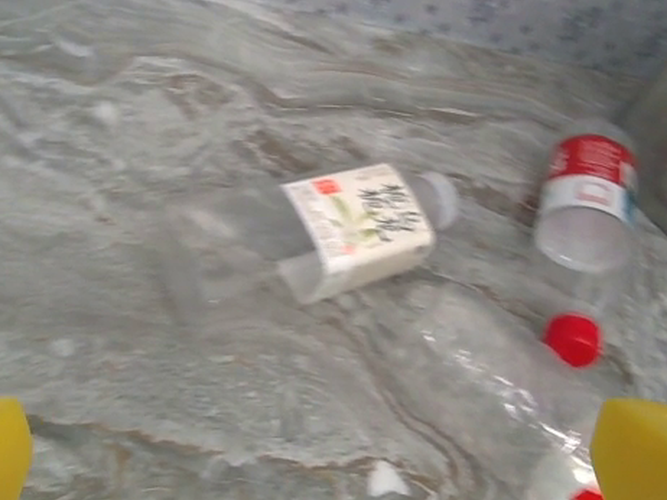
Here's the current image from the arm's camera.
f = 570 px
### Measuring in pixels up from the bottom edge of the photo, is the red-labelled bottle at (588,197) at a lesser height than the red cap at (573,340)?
no

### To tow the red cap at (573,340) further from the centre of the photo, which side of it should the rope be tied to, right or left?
right

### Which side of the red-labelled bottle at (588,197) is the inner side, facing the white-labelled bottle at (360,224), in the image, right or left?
left

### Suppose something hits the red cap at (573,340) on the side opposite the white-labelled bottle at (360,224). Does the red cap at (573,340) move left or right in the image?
left

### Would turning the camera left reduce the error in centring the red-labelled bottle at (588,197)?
no

